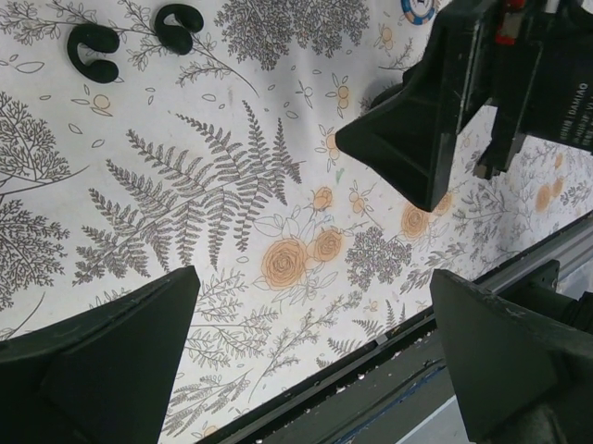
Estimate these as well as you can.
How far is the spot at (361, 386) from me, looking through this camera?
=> That's 38.8 centimetres.
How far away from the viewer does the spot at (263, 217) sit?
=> The depth is 28.2 centimetres.
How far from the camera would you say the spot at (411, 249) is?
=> I'd say 38.2 centimetres.
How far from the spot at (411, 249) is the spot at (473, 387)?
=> That's roughly 28.3 centimetres.
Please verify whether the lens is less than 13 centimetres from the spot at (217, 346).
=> no
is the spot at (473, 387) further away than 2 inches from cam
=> yes
